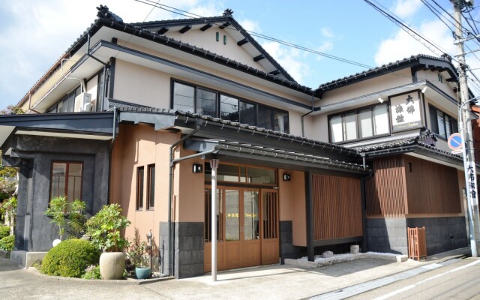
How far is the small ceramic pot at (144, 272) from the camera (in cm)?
850.8
